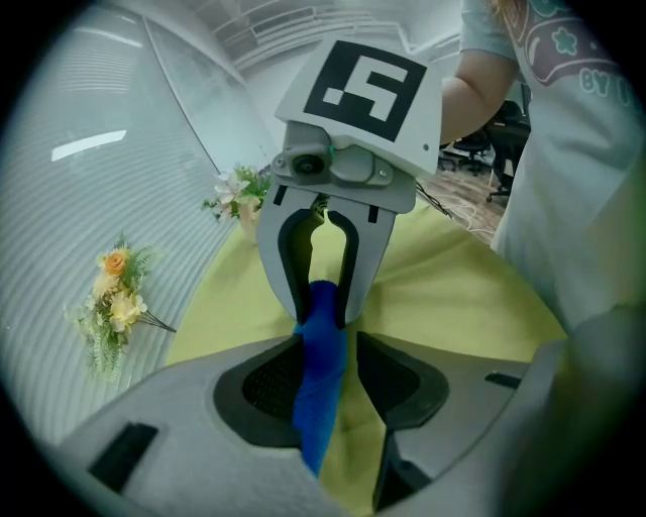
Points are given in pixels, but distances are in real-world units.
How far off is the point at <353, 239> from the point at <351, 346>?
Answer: I'd say 9.8 centimetres.
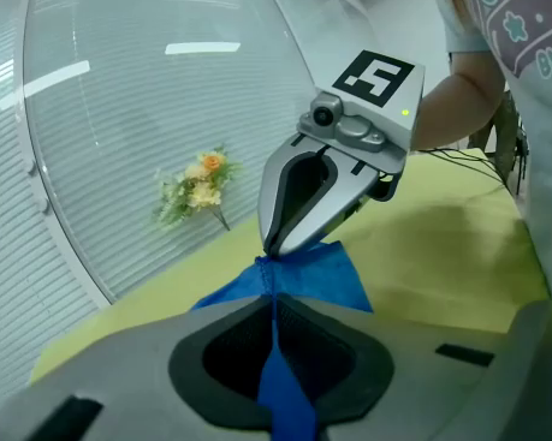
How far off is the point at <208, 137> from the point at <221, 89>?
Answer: I'd say 18.0 centimetres.
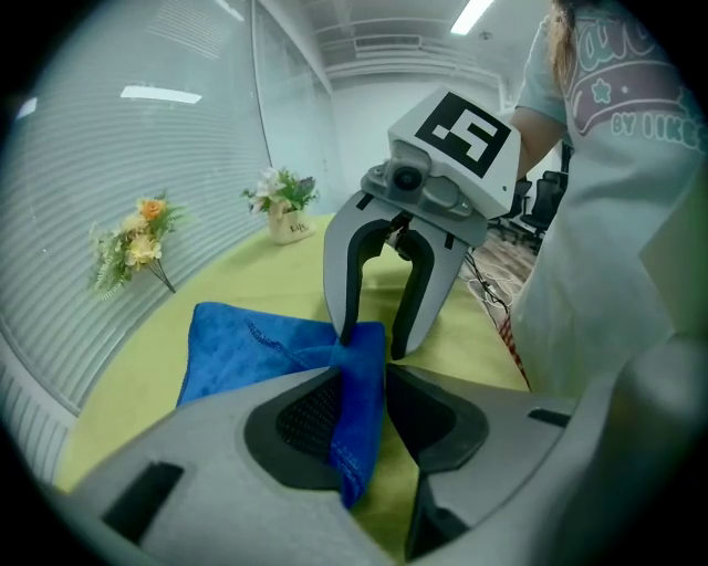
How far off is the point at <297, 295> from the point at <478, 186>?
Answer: I'd say 22.4 centimetres.
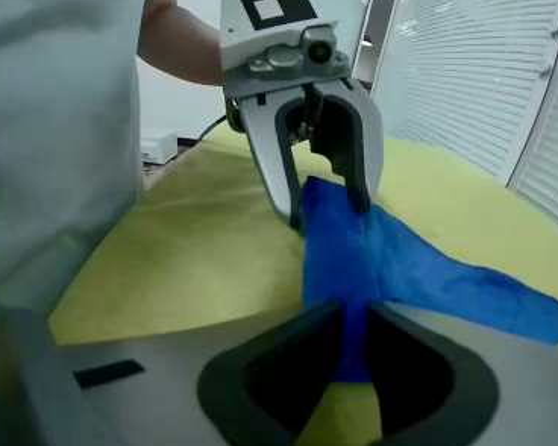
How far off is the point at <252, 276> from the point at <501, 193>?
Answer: I'd say 46.4 centimetres.
